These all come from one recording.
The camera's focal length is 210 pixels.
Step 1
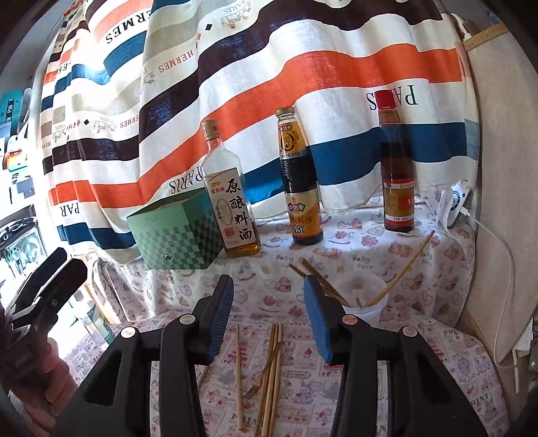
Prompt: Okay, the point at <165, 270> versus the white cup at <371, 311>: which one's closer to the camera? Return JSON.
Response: {"value": "white cup at <371, 311>"}

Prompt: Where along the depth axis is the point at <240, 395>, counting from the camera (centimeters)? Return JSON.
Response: {"value_cm": 23.8}

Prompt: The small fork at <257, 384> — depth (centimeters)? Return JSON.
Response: {"value_cm": 25.6}

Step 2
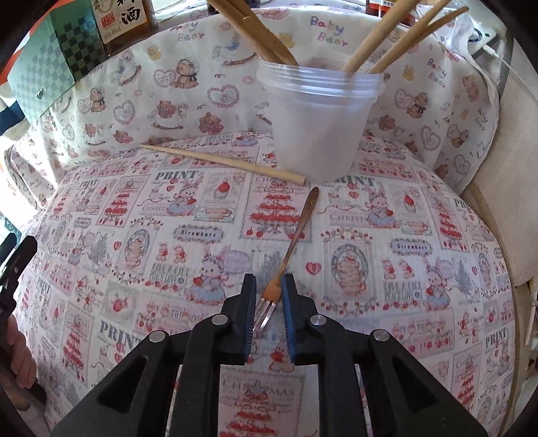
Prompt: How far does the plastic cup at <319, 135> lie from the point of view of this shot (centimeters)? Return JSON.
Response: {"value_cm": 13.7}

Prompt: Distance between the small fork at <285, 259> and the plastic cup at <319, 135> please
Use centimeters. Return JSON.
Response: {"value_cm": 9.4}

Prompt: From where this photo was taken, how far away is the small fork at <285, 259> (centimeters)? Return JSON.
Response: {"value_cm": 14.3}

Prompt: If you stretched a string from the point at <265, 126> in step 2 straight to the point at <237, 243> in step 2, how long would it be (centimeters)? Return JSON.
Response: {"value_cm": 14.8}

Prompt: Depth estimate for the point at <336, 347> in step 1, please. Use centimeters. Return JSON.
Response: {"value_cm": 6.4}

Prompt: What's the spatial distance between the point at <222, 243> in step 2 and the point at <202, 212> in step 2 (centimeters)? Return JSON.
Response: {"value_cm": 3.8}

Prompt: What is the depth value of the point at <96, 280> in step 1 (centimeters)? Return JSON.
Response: {"value_cm": 51.2}

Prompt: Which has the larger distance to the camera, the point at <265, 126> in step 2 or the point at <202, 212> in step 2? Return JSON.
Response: {"value": "point at <265, 126> in step 2"}

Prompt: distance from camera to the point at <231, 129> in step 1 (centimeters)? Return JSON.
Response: {"value_cm": 34.7}

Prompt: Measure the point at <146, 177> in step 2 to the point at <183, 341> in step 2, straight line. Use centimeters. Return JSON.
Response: {"value_cm": 20.1}

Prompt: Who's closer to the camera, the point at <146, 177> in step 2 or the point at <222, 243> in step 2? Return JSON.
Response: {"value": "point at <222, 243> in step 2"}

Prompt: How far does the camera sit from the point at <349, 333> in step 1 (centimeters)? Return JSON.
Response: {"value_cm": 6.7}

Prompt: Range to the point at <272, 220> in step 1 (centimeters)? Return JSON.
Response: {"value_cm": 45.8}

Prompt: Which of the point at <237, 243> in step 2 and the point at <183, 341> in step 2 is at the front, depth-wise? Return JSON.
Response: {"value": "point at <183, 341> in step 2"}

